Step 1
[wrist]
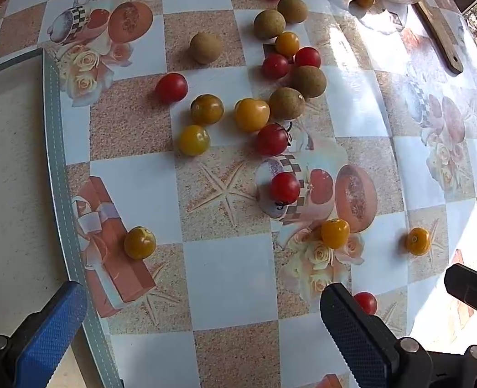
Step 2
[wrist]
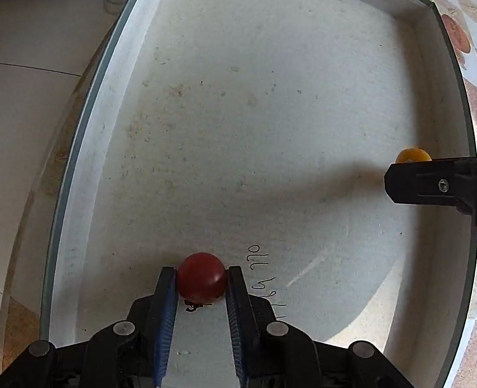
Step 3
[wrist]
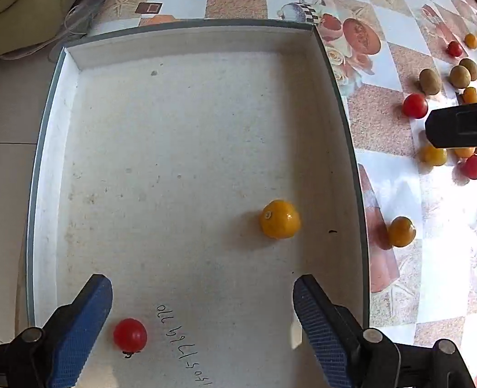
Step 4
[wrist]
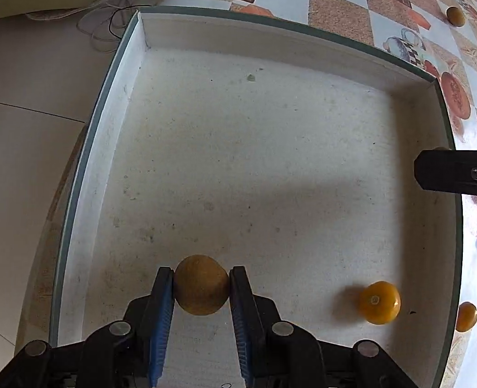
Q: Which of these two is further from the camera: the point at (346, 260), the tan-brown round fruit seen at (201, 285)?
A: The point at (346, 260).
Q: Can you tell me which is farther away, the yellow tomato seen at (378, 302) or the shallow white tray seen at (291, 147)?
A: The shallow white tray.
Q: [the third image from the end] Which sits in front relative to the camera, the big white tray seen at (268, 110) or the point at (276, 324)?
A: The point at (276, 324).
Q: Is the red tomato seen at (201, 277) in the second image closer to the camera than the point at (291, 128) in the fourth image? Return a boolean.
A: True
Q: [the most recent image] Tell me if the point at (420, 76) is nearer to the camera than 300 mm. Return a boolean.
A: True
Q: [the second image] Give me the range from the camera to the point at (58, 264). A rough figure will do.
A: 97 mm.
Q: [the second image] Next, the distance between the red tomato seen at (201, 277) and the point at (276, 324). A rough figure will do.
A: 41 mm.
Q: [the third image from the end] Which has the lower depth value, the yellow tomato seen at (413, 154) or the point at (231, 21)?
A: The yellow tomato seen at (413, 154).
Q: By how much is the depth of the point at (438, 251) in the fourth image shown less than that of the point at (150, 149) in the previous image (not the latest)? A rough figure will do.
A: 49 mm.
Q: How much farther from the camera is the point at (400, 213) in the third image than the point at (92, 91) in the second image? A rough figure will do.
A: 87 mm.
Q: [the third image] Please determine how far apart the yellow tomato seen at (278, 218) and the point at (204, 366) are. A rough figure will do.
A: 107 mm.
